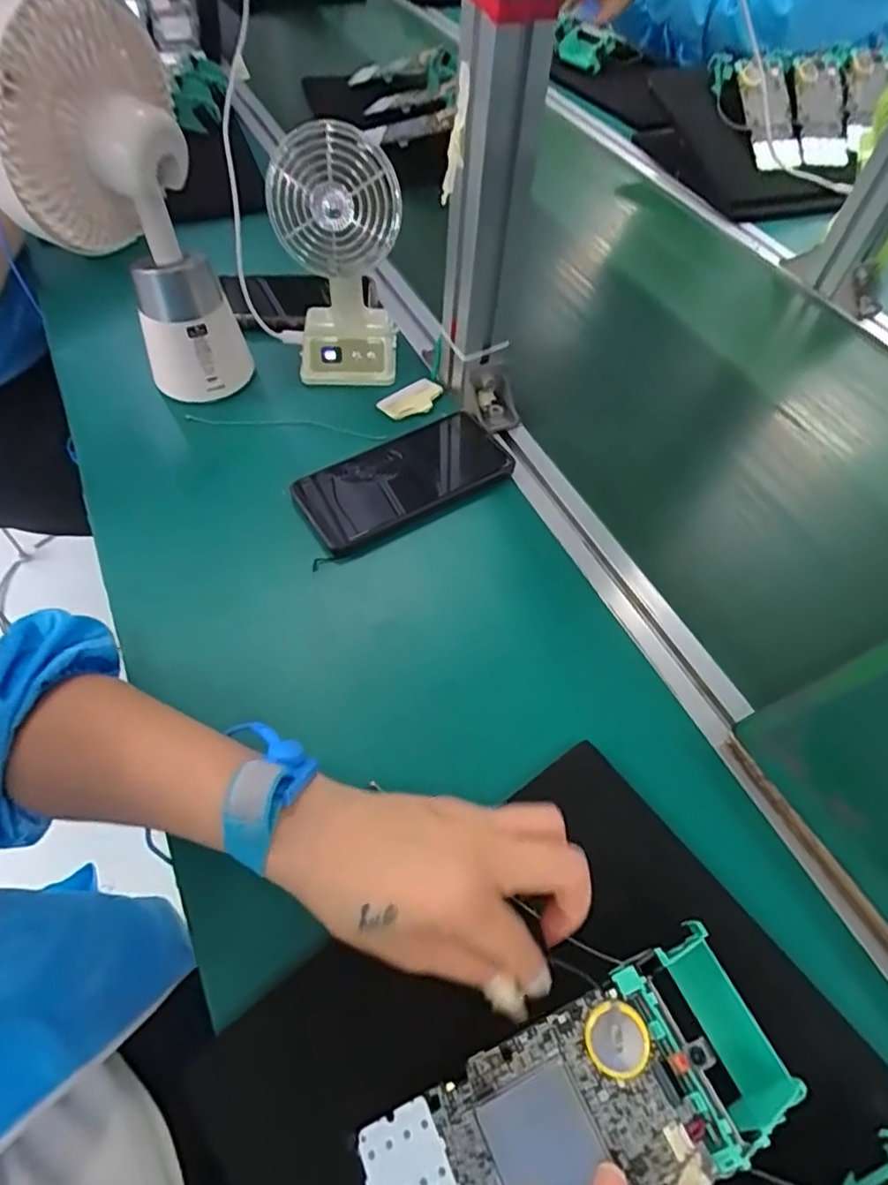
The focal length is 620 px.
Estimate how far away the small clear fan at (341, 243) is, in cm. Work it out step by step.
Endpoints: (333, 120), (333, 387)
Actual span ~ 20.9 cm
Span in pixels = 387 - 120 = 267 px
Depth = focal length * actual span / span in pixels = 620 * 20.9 / 267 = 48.5 cm
